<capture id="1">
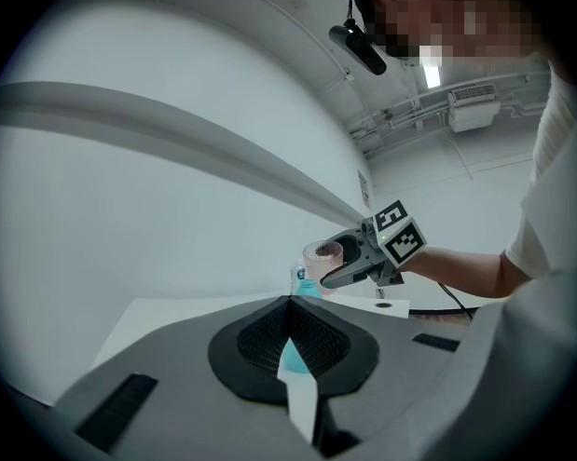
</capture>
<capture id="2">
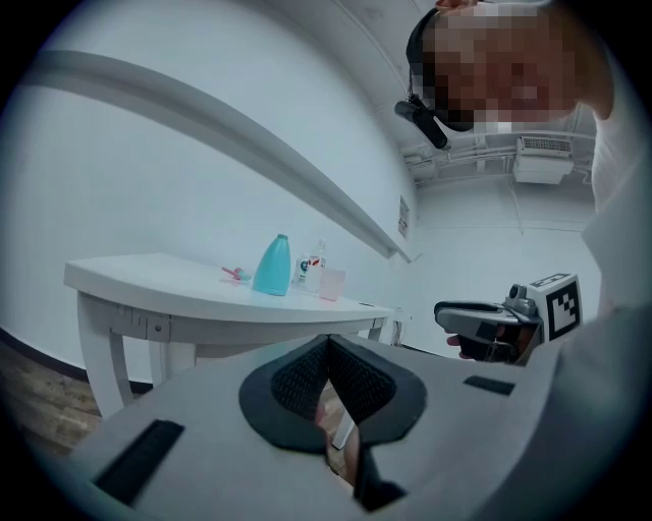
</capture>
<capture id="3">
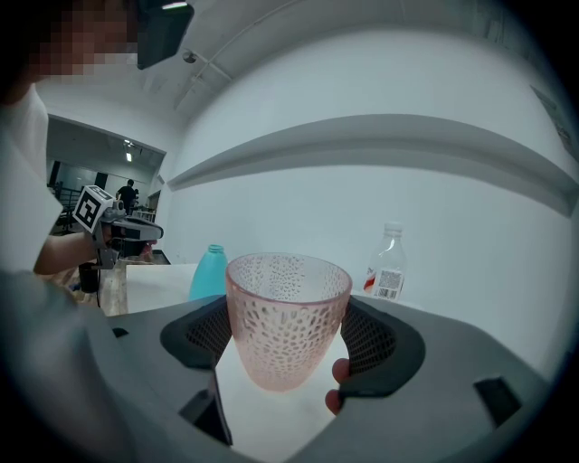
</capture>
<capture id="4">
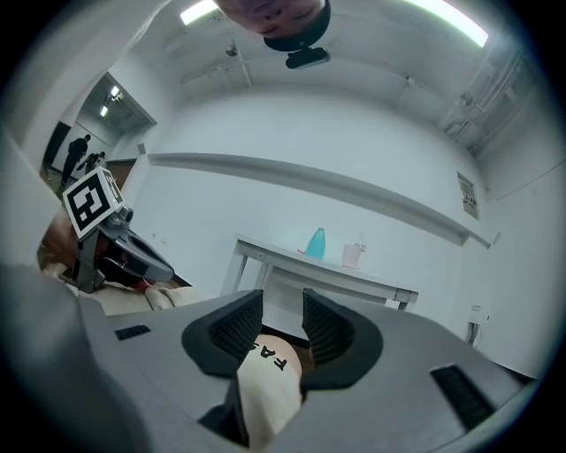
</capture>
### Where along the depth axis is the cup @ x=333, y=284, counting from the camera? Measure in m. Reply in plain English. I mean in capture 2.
The cup @ x=333, y=284 sits 0.47m from the camera.

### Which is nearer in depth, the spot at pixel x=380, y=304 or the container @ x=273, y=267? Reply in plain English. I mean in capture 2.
Weighing the spot at pixel x=380, y=304 against the container @ x=273, y=267 for camera distance, the nearer is the container @ x=273, y=267.

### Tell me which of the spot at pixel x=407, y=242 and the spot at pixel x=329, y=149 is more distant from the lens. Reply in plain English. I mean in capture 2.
From the camera's viewpoint, the farther of the spot at pixel x=407, y=242 and the spot at pixel x=329, y=149 is the spot at pixel x=407, y=242.

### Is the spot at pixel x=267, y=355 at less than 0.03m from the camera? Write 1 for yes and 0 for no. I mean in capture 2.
0

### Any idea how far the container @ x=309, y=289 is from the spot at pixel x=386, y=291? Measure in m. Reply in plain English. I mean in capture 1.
The distance from the container @ x=309, y=289 to the spot at pixel x=386, y=291 is 2.65m.

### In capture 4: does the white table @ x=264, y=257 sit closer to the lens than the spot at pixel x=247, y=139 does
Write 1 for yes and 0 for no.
1

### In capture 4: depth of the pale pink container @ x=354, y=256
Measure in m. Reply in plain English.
Seen from the camera, the pale pink container @ x=354, y=256 lies at a depth of 0.53m.

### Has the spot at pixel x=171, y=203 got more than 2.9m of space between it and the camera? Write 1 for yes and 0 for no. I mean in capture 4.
0

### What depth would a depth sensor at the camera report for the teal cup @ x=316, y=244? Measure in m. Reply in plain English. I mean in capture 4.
From where the picture was taken, the teal cup @ x=316, y=244 is about 0.57m away.

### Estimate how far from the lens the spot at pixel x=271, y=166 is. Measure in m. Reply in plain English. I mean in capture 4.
The camera sees the spot at pixel x=271, y=166 at a depth of 1.30m.

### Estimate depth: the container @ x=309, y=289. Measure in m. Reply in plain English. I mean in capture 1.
The container @ x=309, y=289 lies at roughly 0.21m from the camera.

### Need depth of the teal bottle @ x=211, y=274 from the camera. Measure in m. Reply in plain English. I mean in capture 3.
The camera is separated from the teal bottle @ x=211, y=274 by 0.19m.

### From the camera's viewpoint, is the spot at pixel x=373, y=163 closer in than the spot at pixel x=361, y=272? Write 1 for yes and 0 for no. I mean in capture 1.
0

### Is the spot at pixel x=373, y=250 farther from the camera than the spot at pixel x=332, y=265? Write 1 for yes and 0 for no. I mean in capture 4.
1

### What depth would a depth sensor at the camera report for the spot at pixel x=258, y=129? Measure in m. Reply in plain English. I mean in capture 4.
The distance between the lens and the spot at pixel x=258, y=129 is 1.33m.

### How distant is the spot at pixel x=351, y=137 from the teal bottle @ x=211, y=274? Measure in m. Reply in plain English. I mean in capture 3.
The 3D distance between the teal bottle @ x=211, y=274 and the spot at pixel x=351, y=137 comes to 0.83m.

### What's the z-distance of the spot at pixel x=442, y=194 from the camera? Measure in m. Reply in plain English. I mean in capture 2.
Relative to the camera, the spot at pixel x=442, y=194 sits at a depth of 2.37m.

